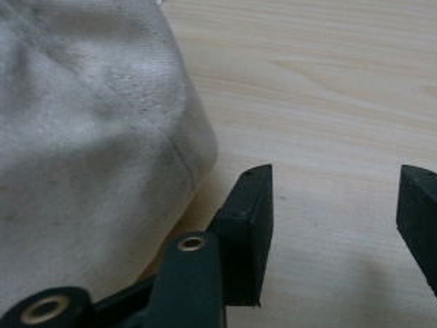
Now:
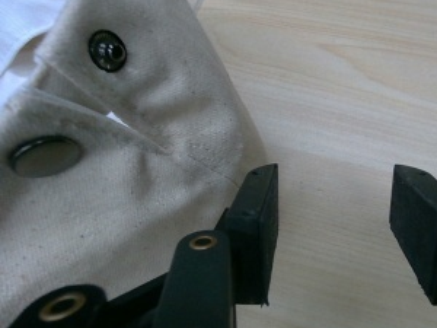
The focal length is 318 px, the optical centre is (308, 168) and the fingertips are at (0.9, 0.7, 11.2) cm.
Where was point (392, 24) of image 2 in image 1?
[343, 45]
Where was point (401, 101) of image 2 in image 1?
[363, 108]
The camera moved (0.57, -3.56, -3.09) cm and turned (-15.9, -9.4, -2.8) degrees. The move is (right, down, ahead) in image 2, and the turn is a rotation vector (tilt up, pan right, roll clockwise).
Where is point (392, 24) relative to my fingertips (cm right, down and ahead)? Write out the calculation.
Match in image 1: (343, 45)
Lens distortion: small
Corrected for the turn = (343, 45) rotated by (15.9, 9.4, 2.8) degrees = (418, -76)
Parallax in y = -76 - 24 = -100 px
Pixels from centre = -76 - 168 = -244 px
Depth = (focal length × move down - pixels from centre × move ahead) / parallax = (318 × (-3.56) - (-244) × (-3.09)) / (-100) = (-1132.08 - 753.96) / (-100) = -1886.04 / (-100) = 18.9 cm
Right of the camera = (x - centre x) × depth / focal length = (392 - 308) × 18.9 / 318 = 5.0 cm
Down from the camera = (y - centre y) × depth / focal length = (24 - 168) × 18.9 / 318 = -8.6 cm
From the fingertips = (right, down, depth) - fingertips = (5.0, -8.6, 18.9) - (0.9, 0.7, 11.2) = (4.1, -9.3, 7.7) cm
Between the fingers? no
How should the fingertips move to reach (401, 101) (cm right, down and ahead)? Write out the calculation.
Match in image 1: (363, 108)
Lens distortion: small
Corrected for the turn = (363, 108) rotated by (15.9, 9.4, 2.8) degrees = (433, 8)
Parallax in y = 8 - 101 = -93 px
Pixels from centre = 8 - 168 = -160 px
Depth = (focal length × move down - pixels from centre × move ahead) / parallax = (318 × (-3.56) - (-160) × (-3.09)) / (-93) = (-1132.08 - 494.4) / (-93) = -1626.48 / (-93) = 17.5 cm
Right of the camera = (x - centre x) × depth / focal length = (401 - 308) × 17.5 / 318 = 5.1 cm
Down from the camera = (y - centre y) × depth / focal length = (101 - 168) × 17.5 / 318 = -3.7 cm
From the fingertips = (right, down, depth) - fingertips = (5.1, -3.7, 17.5) - (0.9, 0.7, 11.2) = (4.2, -4.4, 6.3) cm
Between the fingers? no
